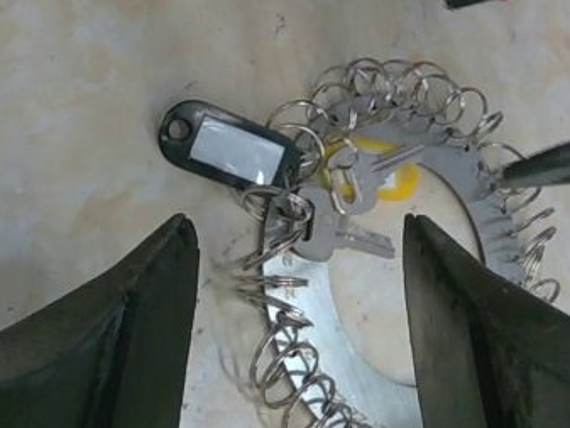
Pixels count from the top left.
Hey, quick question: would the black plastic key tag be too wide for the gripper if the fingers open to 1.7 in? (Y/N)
N.
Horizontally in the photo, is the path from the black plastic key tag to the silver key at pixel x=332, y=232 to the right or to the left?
right
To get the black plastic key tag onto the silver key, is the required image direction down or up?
down
